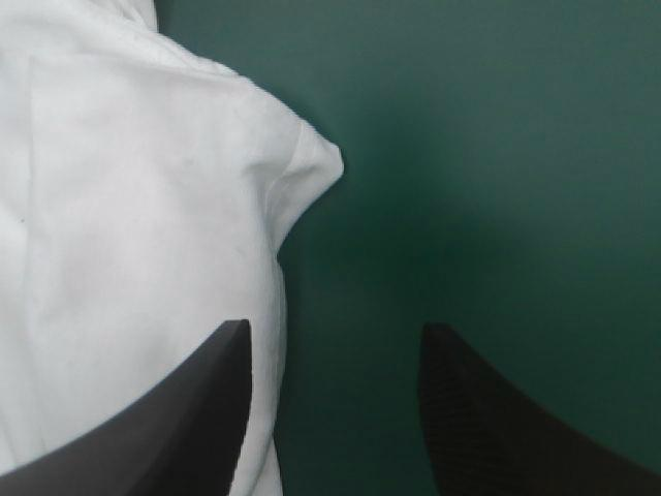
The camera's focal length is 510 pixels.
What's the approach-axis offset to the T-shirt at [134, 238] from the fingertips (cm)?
Roughly 5.9 centimeters ahead of the tips.
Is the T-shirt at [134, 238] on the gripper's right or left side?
The T-shirt at [134, 238]? left.
